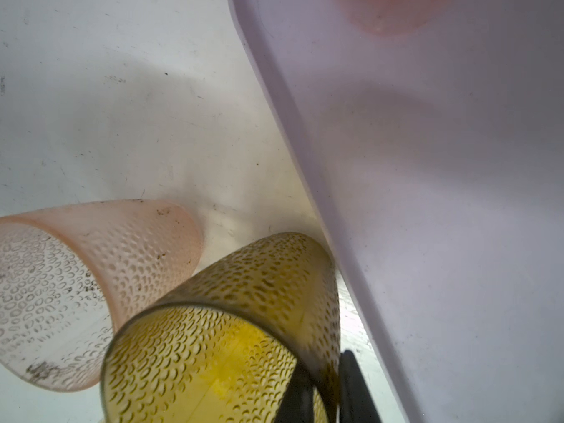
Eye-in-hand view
Comparing the point at x=53, y=311 and the point at x=461, y=29, the more distant object is the point at x=53, y=311.
The distance from the camera to the point at x=119, y=157 is 19.5cm.
The camera is separated from the point at x=545, y=398 by 14.6cm.
